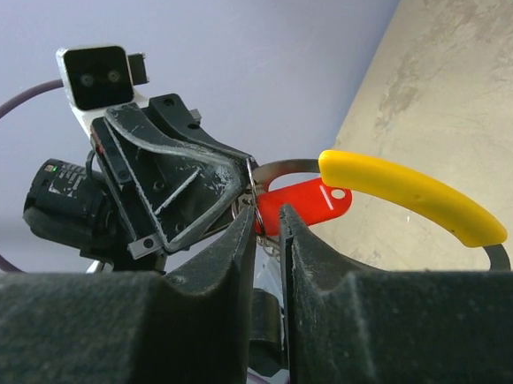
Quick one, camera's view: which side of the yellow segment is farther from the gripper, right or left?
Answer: right
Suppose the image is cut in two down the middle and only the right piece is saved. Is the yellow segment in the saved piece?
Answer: yes
